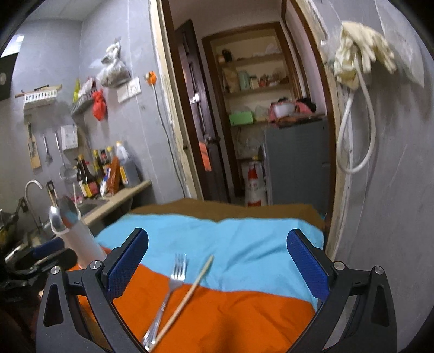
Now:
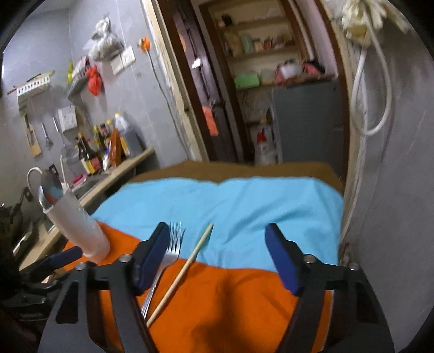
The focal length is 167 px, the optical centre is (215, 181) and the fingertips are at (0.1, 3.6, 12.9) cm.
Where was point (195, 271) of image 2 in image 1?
[200, 294]
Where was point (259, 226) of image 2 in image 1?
[254, 257]
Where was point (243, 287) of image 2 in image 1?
[241, 305]
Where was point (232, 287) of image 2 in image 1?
[232, 305]
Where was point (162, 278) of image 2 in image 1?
[170, 299]
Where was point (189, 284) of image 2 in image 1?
[195, 304]
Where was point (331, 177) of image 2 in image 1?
[314, 218]
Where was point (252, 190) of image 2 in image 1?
[246, 228]
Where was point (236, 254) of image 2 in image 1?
[234, 280]
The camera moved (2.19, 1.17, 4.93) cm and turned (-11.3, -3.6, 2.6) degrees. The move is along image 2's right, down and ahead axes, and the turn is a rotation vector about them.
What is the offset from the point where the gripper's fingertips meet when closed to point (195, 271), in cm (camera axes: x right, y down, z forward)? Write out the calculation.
In image 1: (200, 294)
Lens distortion: noticeable, but triangulation still works here
Without the rotation = (200, 294) rotated by (11.3, 3.6, -2.6) degrees = (215, 251)
Parallax in x = 215 - 195 = 20 px
Pixels from centre = 215 - 215 = 0 px
Depth = (focal length * move right - pixels from centre * move ahead) / parallax = (167 * 2.19 - 0 * 4.93) / 20 = (365.73 - 0) / 20 = 365.73 / 20 = 18.3 cm
Right of the camera ≈ -2.4 cm
Down from the camera ≈ 11.1 cm
Offset = (right, down, depth) - fingertips = (-2.4, 11.1, 18.3) - (0.1, 3.6, 12.9) = (-2.5, 7.5, 5.4) cm
Is that point where the fingertips would close? no
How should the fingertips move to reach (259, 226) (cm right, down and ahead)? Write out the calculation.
In image 1: (254, 257)
Lens distortion: small
Without the rotation = (254, 257) rotated by (11.3, 3.6, -2.6) degrees = (265, 219)
Parallax in y = 219 - 226 = -7 px, too small to triangulate
Estimated depth ≈ 20.4 cm
Right of the camera ≈ 5.7 cm
Down from the camera ≈ 5.8 cm
Offset = (right, down, depth) - fingertips = (5.7, 5.8, 20.4) - (0.1, 3.6, 12.9) = (5.6, 2.2, 7.5) cm
Is that point where the fingertips would close? no
